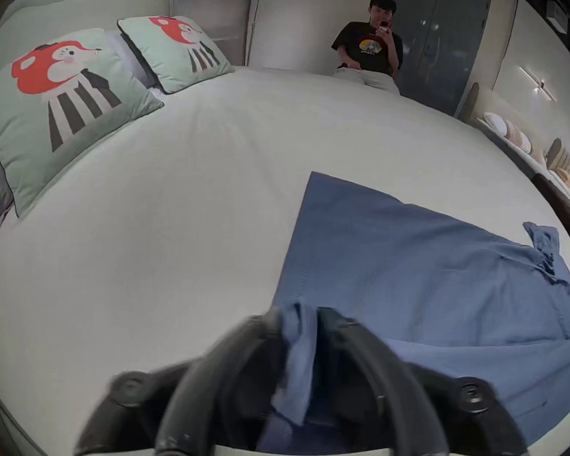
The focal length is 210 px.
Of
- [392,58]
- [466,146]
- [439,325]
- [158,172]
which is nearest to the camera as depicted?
[439,325]

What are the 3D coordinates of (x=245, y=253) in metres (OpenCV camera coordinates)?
(-0.034, 0.021, 0.174)

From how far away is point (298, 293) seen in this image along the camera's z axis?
0.491 feet

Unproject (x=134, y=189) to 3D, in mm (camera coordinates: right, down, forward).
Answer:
(-187, -45, 215)

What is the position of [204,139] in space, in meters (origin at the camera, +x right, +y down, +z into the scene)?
(-0.131, -0.138, 0.300)

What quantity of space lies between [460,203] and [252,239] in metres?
0.315

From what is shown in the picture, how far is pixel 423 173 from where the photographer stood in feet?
0.970

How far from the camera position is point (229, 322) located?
5.32 inches

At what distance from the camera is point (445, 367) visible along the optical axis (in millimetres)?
107

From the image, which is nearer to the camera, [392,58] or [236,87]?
[236,87]

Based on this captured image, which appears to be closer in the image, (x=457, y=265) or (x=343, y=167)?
(x=457, y=265)

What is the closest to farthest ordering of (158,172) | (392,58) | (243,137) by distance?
(158,172) < (243,137) < (392,58)

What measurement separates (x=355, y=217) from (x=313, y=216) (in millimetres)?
42

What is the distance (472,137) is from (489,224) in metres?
0.745

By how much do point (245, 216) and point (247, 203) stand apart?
0.018 metres

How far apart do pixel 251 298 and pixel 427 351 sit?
0.471 feet

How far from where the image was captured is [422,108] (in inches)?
29.72

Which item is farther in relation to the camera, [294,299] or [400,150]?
[400,150]

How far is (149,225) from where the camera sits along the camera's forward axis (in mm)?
183

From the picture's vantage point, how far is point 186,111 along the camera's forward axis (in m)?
0.394

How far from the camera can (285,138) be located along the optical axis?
31.5cm

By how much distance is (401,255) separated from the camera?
17.2cm

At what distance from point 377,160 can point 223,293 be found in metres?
0.291
